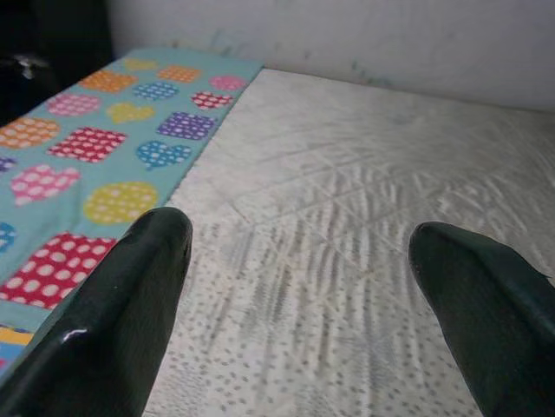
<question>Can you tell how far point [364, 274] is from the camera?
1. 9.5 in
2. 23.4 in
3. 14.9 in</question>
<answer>2</answer>
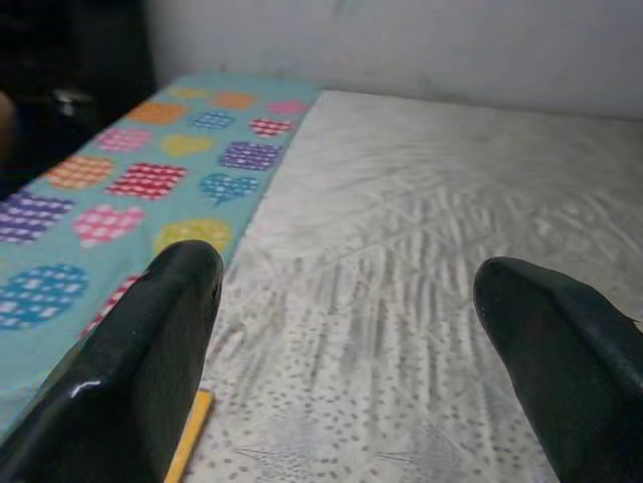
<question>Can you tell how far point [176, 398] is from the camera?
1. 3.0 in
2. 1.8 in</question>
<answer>1</answer>
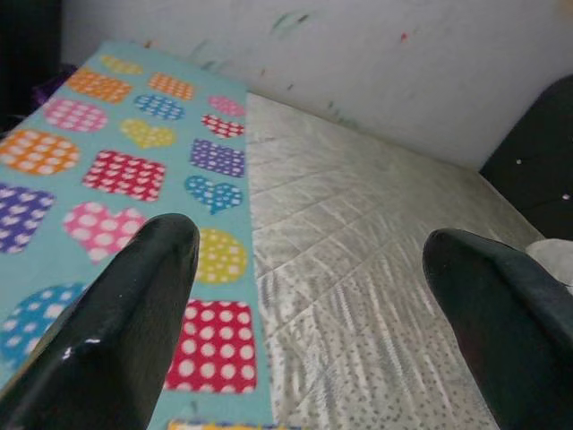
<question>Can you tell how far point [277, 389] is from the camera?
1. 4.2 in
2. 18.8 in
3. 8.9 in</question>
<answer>2</answer>
